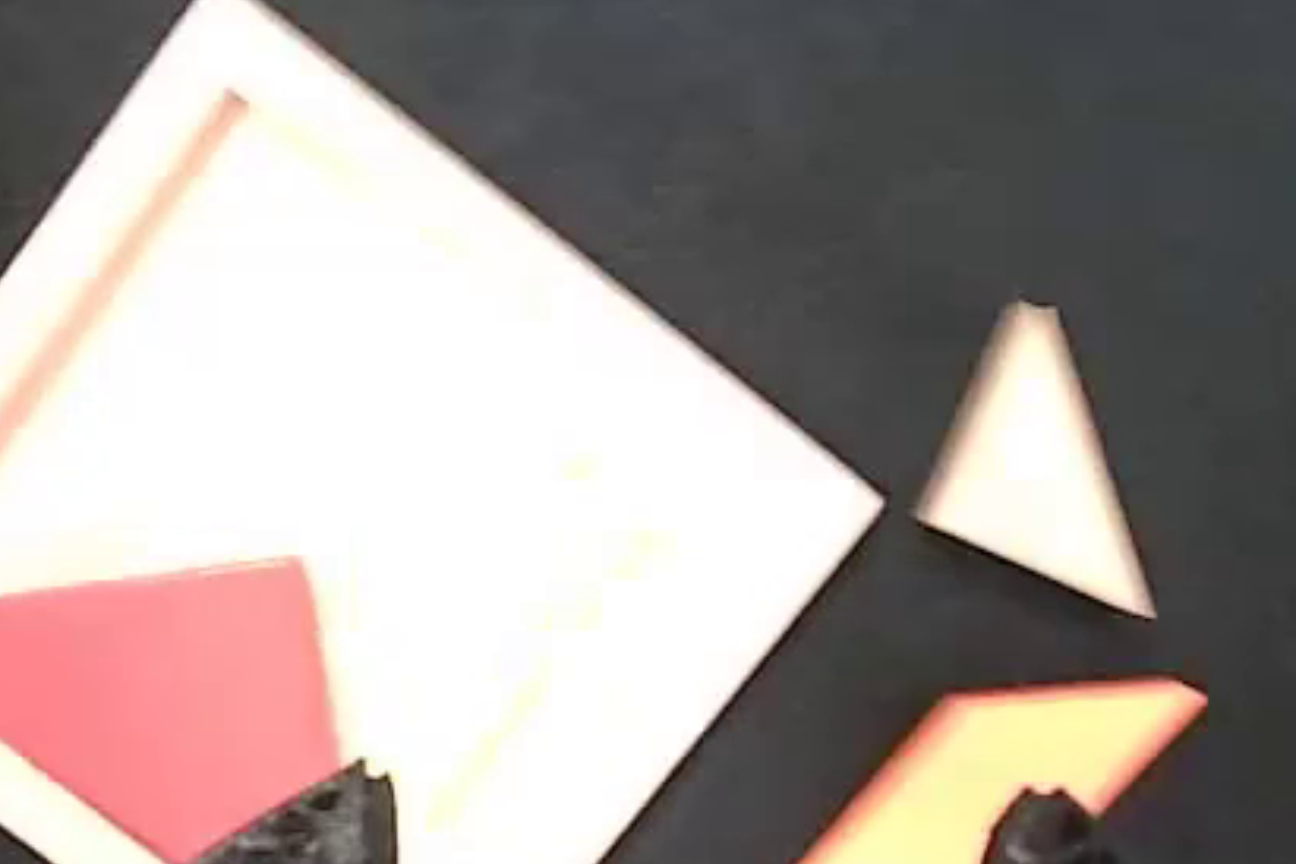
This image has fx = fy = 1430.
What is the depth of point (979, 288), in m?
0.221
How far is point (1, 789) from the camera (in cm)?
22.4
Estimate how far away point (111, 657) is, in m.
0.221
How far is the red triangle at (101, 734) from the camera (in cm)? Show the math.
Physical size: about 3.8 cm
Edge pixels: (85, 585), (112, 823)
Size in the image = sqrt((112 - 85)^2 + (823 - 585)^2) = 240 px
Distance = focal length * physical size / size in the image = 1430 * 3.8 / 240 = 22.6 cm
